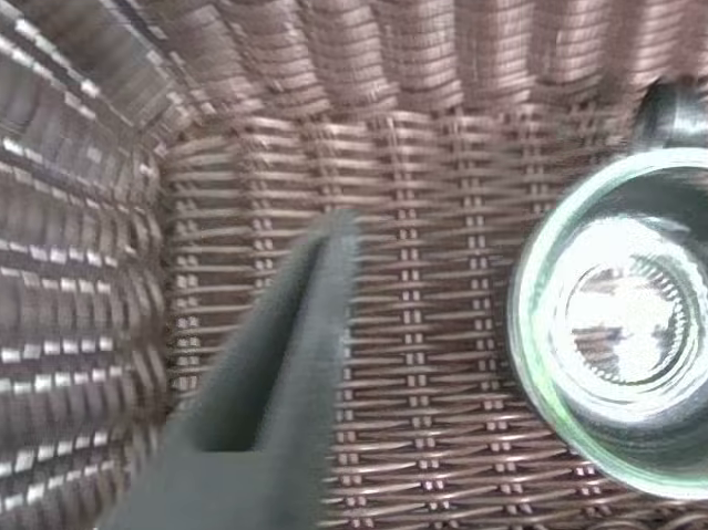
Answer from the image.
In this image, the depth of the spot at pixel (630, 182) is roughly 17.0 centimeters.
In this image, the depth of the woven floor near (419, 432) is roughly 20.3 centimeters.
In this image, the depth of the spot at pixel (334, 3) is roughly 18.1 centimeters.
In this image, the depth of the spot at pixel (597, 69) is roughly 20.0 centimeters.
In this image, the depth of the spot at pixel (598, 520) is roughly 19.3 centimeters.
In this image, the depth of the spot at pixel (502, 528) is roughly 19.5 centimeters.
